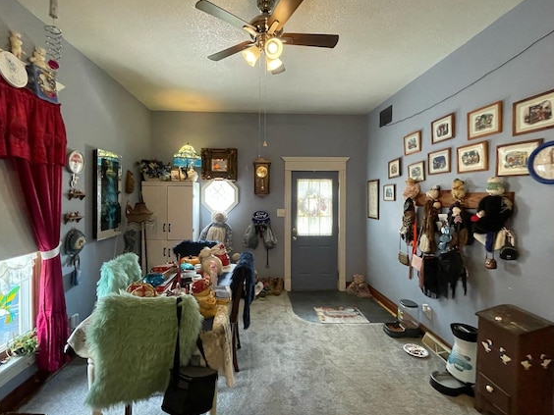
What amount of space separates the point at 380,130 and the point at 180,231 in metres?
3.18

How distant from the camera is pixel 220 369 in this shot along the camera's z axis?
155 cm

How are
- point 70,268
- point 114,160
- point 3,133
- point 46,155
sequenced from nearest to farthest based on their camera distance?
point 3,133, point 46,155, point 70,268, point 114,160

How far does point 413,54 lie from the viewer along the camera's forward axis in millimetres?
2515

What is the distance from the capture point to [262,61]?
8.47ft

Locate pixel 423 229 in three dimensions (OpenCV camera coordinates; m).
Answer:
(1.46, 0.21, 2.76)

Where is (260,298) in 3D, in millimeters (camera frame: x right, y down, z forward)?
(-246, 1317, 3871)

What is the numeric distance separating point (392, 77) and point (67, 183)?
11.2ft

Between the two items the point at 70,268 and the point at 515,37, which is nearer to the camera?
the point at 515,37

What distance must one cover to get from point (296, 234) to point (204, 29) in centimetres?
303

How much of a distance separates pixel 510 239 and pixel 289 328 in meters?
2.15

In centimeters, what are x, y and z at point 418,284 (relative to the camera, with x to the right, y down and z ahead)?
(146, 79, 285)

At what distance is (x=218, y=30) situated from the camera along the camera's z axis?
2067 millimetres

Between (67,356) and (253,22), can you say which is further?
(67,356)

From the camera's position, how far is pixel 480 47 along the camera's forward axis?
86.5 inches

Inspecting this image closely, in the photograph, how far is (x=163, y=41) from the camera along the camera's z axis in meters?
2.18

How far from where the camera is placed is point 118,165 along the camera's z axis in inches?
118

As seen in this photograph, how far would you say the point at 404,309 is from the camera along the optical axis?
127 inches

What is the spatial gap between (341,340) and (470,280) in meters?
1.31

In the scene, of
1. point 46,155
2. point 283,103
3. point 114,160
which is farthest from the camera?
point 283,103

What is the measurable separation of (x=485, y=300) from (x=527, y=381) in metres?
0.62

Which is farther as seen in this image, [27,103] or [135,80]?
[135,80]

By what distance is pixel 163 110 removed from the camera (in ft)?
13.1
